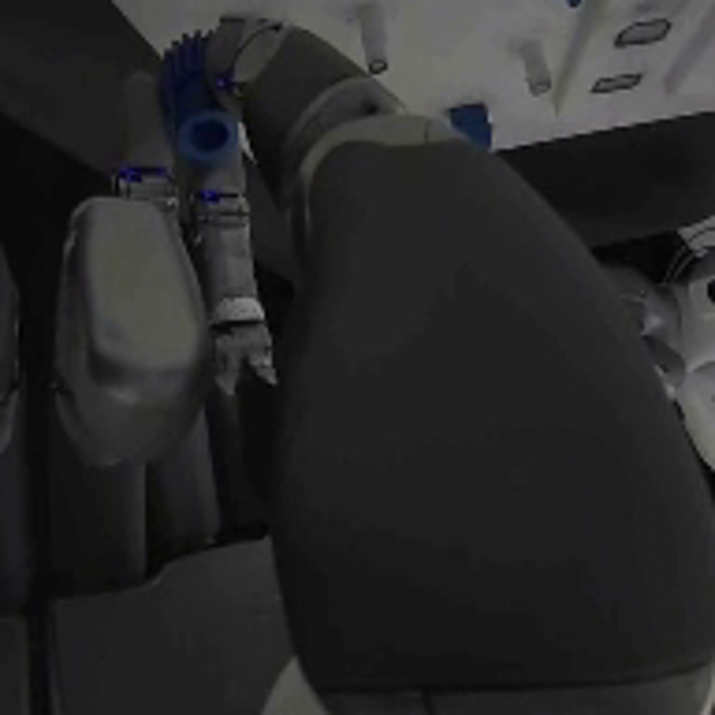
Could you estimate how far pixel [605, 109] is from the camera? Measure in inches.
I'd estimate 9.5 inches.
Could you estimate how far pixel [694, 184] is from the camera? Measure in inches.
I'd estimate 17.0 inches.
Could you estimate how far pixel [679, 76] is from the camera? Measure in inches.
I'd estimate 8.1 inches.
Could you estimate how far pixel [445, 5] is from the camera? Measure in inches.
I'd estimate 6.1 inches.
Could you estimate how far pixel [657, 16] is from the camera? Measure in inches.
I'd estimate 6.3 inches.
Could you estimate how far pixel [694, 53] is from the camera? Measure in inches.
I'd estimate 7.4 inches.
